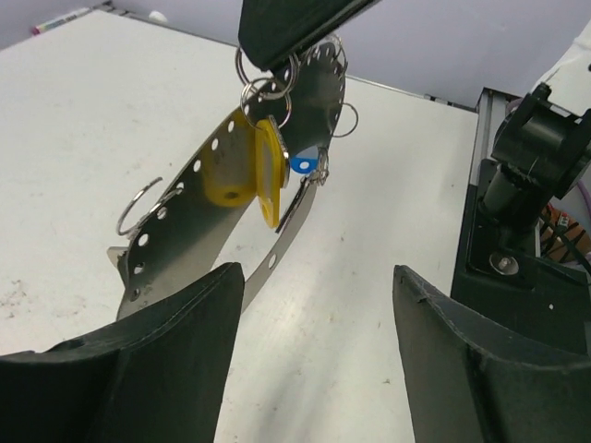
Input: If I'm looking through this camera, how far away is the point near <268, 175> in cm?
Output: Somewhere near 15.5cm.
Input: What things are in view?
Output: Metal strip, rings, yellow piece, blue piece, white table, black gripper fingers
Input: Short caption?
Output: Curved metal strip with rings above a table
Input: Camera distance of the spot at pixel <152, 387> in cm?
Output: About 8.0cm from the camera.
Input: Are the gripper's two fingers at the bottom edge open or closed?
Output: Open
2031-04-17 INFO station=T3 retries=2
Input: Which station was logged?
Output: The station logged was T3.
Input: For this image, is the camera closer to the marker near <61, 18> or not, when compared with the spot at pixel <514, 315>?
Output: no
